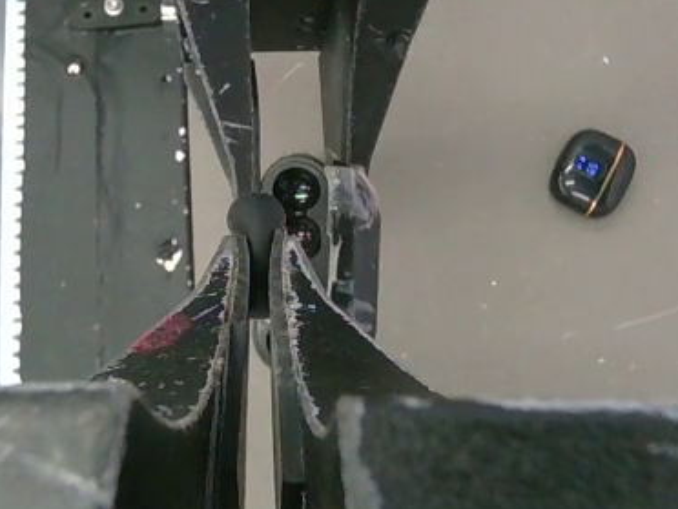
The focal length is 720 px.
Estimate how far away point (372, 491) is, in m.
0.032
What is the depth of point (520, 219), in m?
0.459
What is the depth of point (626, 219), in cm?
45.3
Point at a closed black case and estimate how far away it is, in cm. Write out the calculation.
Pixel: (593, 172)
Endpoints: (573, 211), (611, 136)
Size in the image = sqrt((611 - 573)**2 + (211 - 136)**2) = 84 px
Actual size ~ 5.3 cm
Distance from the camera = focal length * actual size / size in the image = 720 * 5.3 / 84 = 45.4 cm
